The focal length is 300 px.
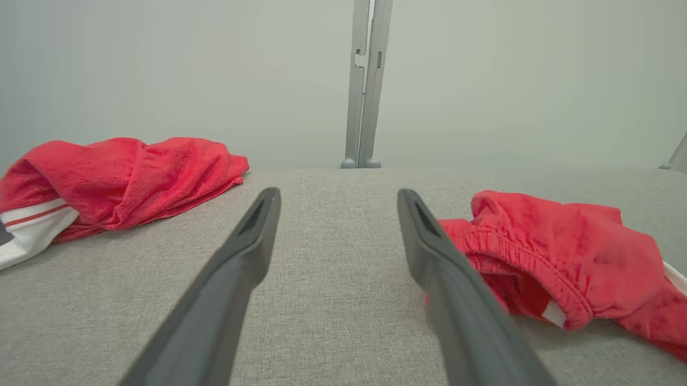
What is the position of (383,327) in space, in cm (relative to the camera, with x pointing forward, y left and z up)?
(22.2, -2.9, -10.0)

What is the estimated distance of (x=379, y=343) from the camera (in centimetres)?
21.2

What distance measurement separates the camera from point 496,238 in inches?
7.48

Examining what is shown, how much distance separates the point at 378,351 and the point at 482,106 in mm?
694

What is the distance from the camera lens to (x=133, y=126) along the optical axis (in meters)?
0.656

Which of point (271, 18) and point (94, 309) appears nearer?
point (94, 309)

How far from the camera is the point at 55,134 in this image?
2.088ft

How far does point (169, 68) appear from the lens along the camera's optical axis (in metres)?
0.603

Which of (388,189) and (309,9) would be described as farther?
(309,9)

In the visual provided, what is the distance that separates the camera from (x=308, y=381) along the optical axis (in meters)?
0.189

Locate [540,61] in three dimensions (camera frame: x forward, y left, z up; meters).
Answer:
(0.690, -0.463, 0.310)

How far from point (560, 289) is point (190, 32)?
0.708m

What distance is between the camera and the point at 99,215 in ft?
0.879

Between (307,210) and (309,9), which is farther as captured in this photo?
(309,9)

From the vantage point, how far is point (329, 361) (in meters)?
0.201

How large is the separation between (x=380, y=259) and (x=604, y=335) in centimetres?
17.9

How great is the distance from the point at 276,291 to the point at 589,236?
23.1 cm

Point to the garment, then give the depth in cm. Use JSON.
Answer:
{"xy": [570, 258], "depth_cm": 19.7}
